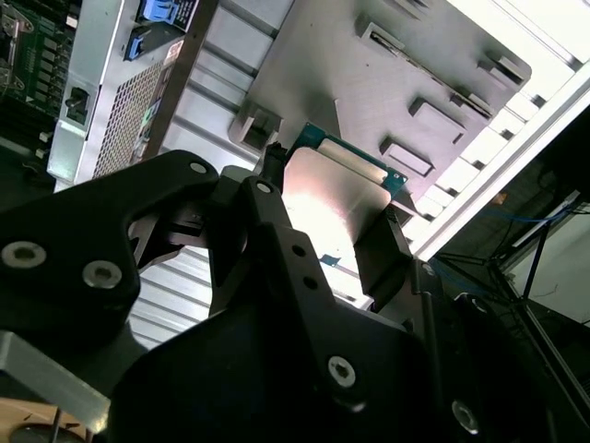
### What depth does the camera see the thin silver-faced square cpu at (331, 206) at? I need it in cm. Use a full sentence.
The depth of the thin silver-faced square cpu at (331, 206) is 15.3 cm.

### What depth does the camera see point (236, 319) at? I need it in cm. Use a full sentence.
The depth of point (236, 319) is 7.3 cm.

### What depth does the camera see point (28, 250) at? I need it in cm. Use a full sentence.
The depth of point (28, 250) is 6.2 cm.

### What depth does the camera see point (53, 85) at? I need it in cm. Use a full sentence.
The depth of point (53, 85) is 33.0 cm.

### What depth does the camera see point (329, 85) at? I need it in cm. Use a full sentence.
The depth of point (329, 85) is 34.1 cm.

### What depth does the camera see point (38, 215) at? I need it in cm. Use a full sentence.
The depth of point (38, 215) is 7.0 cm.

